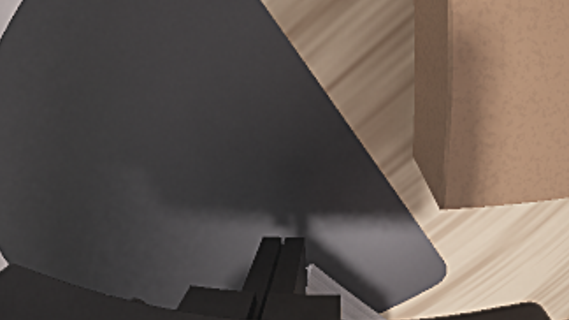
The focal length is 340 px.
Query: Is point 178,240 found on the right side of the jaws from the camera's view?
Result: no
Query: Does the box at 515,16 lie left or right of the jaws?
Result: right
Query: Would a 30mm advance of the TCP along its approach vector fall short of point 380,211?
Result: no
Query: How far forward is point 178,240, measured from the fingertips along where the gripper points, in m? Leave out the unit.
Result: 0.021
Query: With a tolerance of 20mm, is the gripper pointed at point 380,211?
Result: no
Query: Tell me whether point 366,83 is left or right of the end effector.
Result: right
